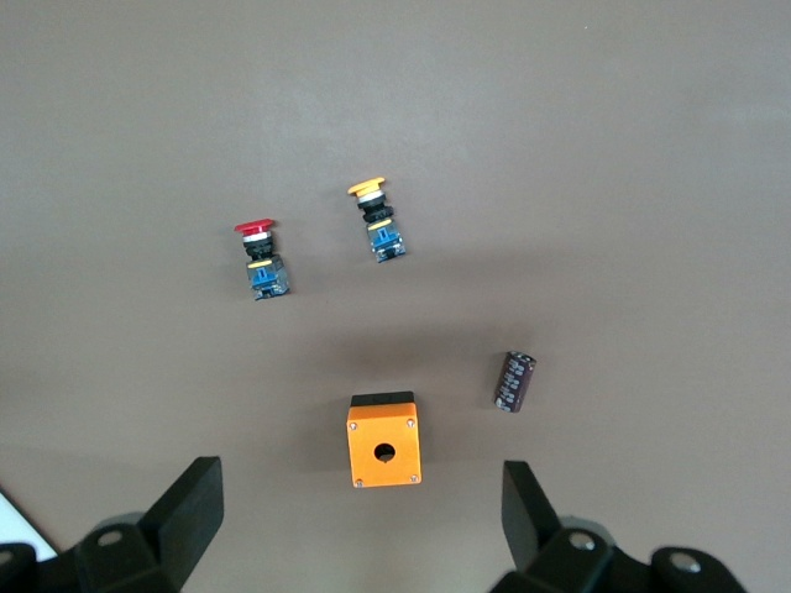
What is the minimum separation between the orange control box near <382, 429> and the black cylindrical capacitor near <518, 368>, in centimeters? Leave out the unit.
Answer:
9
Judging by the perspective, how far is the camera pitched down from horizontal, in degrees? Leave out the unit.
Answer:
77
